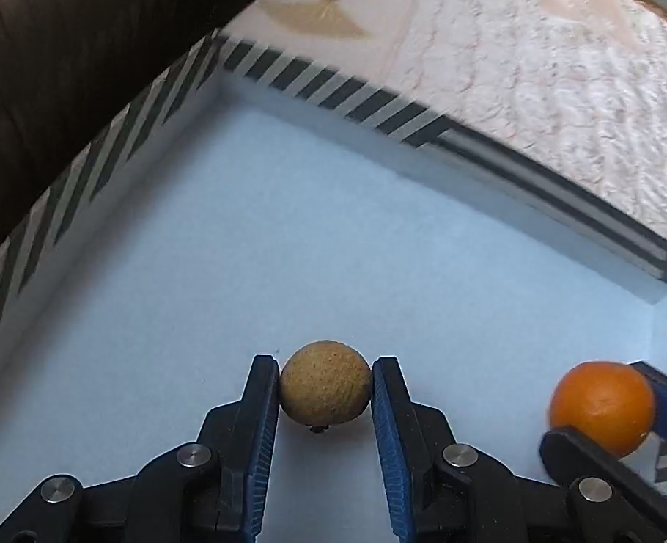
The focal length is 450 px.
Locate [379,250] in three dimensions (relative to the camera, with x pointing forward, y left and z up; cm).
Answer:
(16.3, -1.7, 0.8)

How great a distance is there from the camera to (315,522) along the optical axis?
11.9 centimetres

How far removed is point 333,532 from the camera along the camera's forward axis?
11.8 cm

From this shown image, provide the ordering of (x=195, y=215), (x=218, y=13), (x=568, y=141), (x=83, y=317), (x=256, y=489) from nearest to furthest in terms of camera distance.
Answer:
(x=256, y=489)
(x=83, y=317)
(x=195, y=215)
(x=568, y=141)
(x=218, y=13)

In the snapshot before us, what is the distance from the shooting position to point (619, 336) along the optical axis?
15.9 cm

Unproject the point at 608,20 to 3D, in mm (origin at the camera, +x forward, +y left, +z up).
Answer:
(304, -249, 223)

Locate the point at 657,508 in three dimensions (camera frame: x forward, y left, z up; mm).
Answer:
(68, -70, -51)

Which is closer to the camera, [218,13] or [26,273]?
[26,273]

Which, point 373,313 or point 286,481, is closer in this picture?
point 286,481

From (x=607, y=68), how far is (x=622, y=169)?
0.361 ft

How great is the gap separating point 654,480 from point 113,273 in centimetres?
20.1

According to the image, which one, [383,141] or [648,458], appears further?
[383,141]

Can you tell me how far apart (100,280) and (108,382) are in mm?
37

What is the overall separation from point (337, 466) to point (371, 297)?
0.189ft

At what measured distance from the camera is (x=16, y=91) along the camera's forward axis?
0.214 m

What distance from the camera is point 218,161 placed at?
0.171 metres

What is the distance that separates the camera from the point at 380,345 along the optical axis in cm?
14.7

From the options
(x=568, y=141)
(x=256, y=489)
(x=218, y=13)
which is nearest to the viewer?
(x=256, y=489)

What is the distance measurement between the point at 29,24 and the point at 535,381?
323 millimetres

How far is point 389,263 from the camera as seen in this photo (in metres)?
0.161

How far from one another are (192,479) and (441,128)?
138mm

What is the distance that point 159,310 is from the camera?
14.3 centimetres

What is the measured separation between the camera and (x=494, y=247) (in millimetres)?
170
